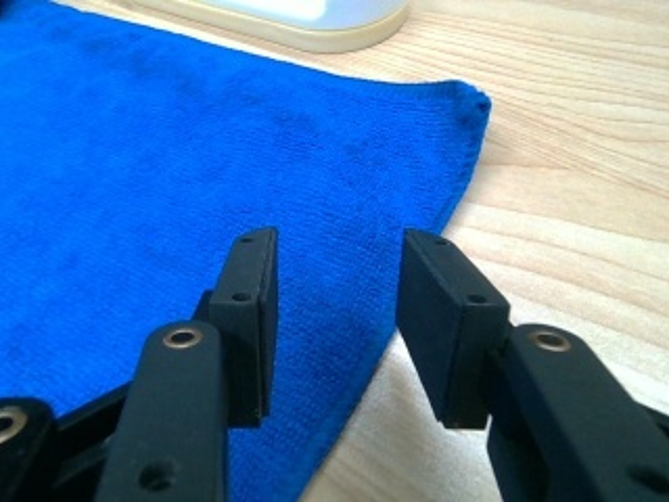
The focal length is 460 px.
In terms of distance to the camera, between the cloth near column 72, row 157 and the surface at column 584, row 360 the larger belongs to the cloth near column 72, row 157.
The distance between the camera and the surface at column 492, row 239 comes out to 15 centimetres.
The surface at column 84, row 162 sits 17 centimetres from the camera.
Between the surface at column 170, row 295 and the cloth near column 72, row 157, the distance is 8 centimetres.
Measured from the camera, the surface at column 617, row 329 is 13 centimetres away.
